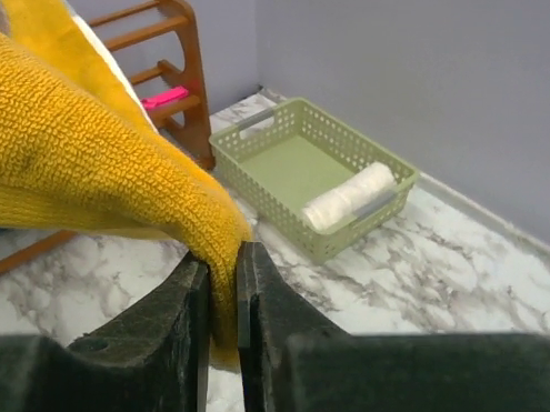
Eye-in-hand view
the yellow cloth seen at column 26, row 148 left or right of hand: Left
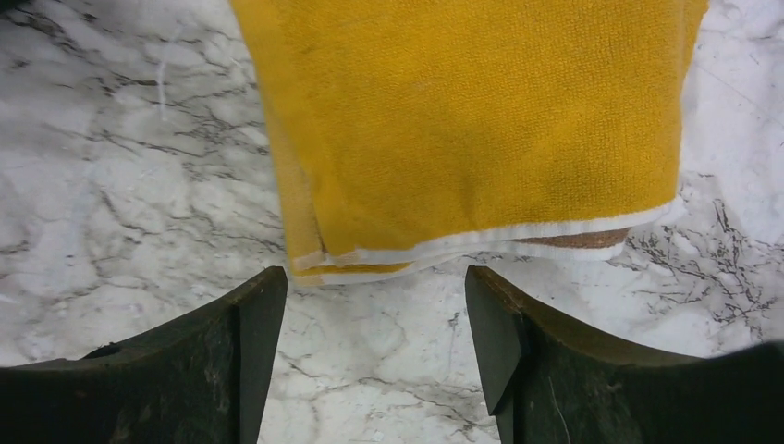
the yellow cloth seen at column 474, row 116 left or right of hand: Right
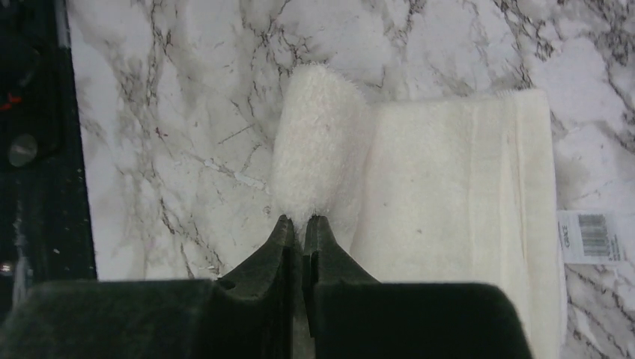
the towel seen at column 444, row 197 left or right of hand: Right
